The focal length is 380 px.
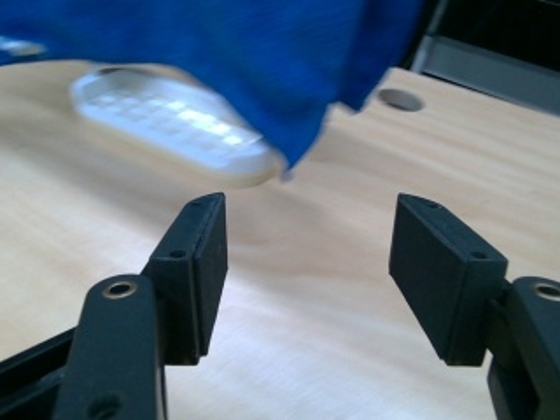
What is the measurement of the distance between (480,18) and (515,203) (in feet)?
5.53

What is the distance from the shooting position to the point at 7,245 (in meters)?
0.20

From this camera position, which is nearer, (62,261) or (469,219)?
(62,261)

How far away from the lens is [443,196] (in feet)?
0.92

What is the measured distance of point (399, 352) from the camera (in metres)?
0.18

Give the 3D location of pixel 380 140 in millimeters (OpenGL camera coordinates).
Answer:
(87, 60, -327)

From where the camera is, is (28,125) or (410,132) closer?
(28,125)

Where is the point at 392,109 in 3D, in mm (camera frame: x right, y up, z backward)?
(112, 100, -375)

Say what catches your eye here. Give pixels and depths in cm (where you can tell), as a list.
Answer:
- cloth (198, 53)
- tray (172, 123): 28.3 cm

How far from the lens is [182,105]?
0.999ft

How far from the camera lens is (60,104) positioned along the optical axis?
30.6 cm

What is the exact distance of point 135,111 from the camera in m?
0.29

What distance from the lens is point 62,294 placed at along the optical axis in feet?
0.60

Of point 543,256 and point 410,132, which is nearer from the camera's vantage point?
point 543,256

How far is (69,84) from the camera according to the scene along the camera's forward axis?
1.086ft

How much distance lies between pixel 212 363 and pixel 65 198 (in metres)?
0.14

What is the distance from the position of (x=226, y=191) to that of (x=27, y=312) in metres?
0.13

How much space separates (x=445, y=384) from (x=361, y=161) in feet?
0.56
